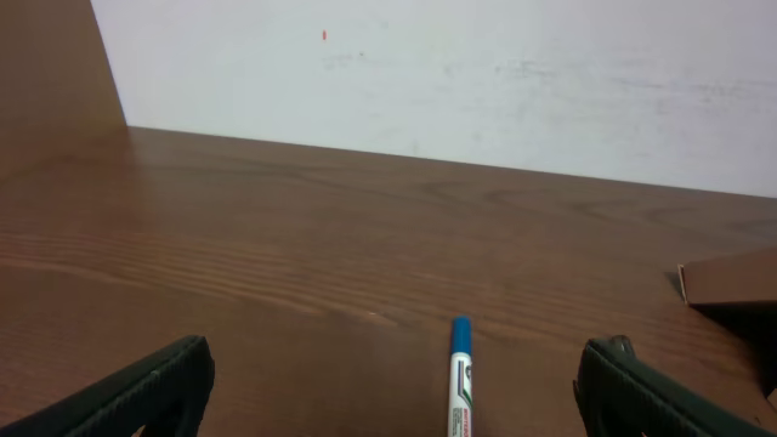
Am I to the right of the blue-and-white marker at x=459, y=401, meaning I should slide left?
No

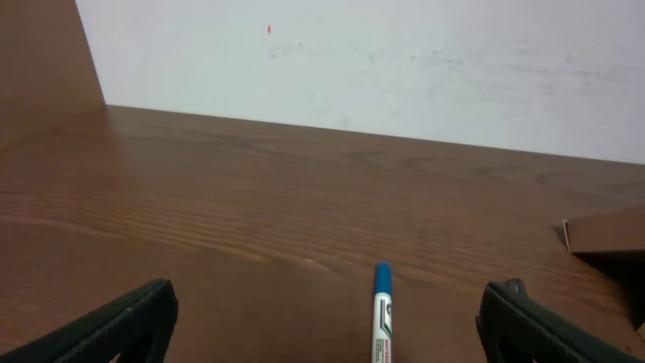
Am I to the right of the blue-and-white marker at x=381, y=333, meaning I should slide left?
No

